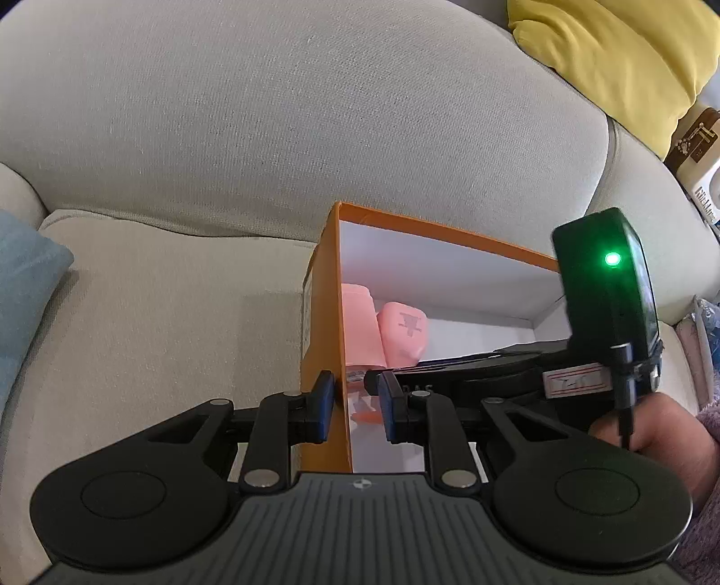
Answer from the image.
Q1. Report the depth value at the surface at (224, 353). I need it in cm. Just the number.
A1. 26.5

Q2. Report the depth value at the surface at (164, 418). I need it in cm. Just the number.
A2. 22.3

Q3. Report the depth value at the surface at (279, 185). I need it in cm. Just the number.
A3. 31.0

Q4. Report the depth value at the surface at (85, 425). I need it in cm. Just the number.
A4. 19.3

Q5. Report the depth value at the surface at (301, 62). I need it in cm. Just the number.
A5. 23.9

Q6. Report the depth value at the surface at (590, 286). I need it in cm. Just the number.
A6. 11.3

